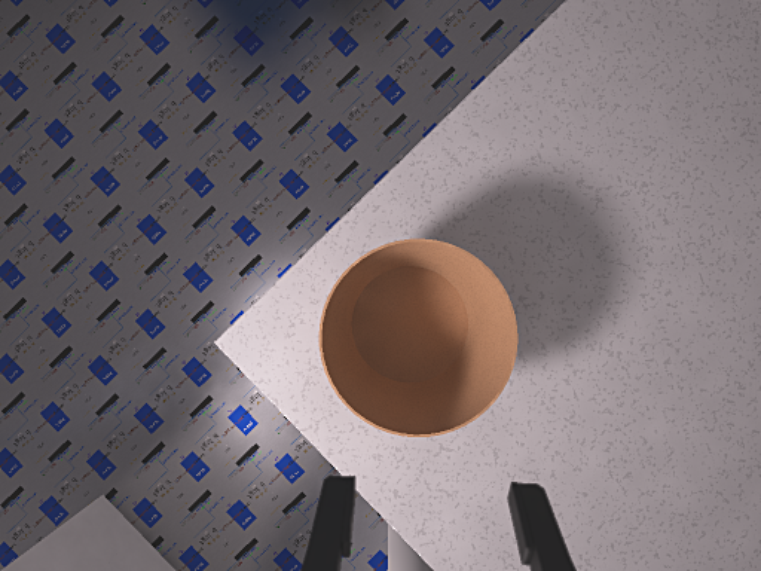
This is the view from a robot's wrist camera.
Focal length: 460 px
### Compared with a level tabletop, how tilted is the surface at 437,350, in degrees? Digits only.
0

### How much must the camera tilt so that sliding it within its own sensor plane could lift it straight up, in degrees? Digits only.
89

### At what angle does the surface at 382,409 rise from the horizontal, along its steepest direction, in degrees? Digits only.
84

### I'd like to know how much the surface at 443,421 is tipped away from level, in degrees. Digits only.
86

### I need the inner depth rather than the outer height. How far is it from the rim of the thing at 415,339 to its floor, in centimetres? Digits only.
14

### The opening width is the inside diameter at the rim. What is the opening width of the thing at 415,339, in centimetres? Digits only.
18

